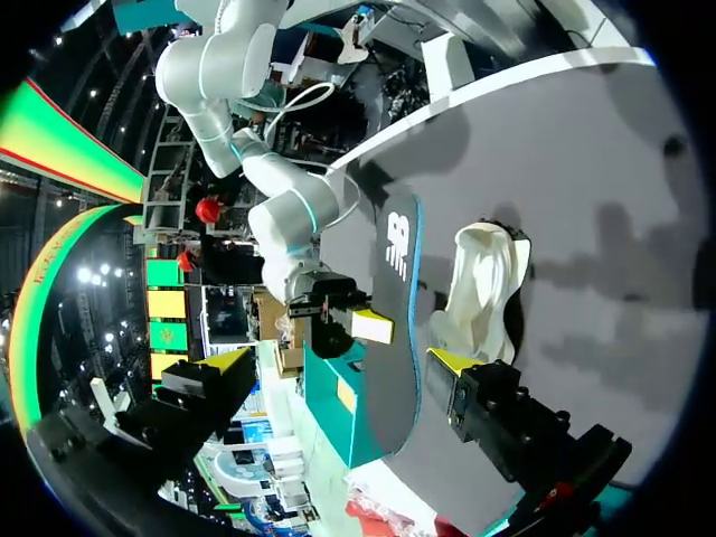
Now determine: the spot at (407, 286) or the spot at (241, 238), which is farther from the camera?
the spot at (241, 238)

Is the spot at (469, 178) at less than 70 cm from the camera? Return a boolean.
true

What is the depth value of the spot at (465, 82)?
53.6 cm

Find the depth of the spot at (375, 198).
65.2 cm

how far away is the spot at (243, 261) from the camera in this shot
225.5 cm

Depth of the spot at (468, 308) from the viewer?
30.8 cm

